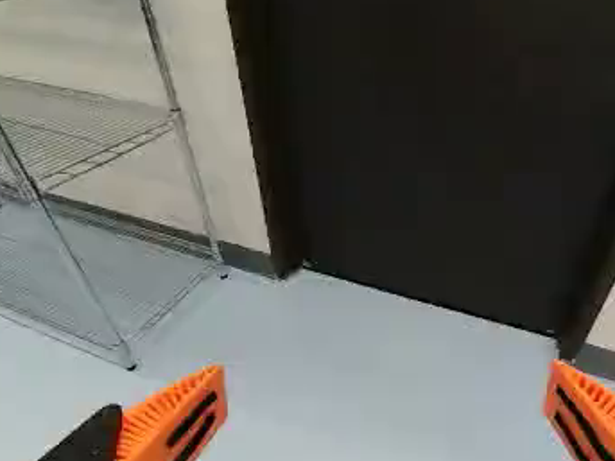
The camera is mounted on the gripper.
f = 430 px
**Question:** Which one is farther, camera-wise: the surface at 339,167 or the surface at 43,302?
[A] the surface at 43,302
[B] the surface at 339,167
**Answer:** A

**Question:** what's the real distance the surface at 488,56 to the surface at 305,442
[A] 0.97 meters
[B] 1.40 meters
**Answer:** A

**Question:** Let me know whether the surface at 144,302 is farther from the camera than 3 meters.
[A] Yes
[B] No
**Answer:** B

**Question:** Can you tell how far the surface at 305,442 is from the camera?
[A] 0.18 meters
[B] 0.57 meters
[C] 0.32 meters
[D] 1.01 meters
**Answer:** D

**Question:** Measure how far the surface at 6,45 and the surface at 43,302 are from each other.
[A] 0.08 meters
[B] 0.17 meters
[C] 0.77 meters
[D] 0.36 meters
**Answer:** C

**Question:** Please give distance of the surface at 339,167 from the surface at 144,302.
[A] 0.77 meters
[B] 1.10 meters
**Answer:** A

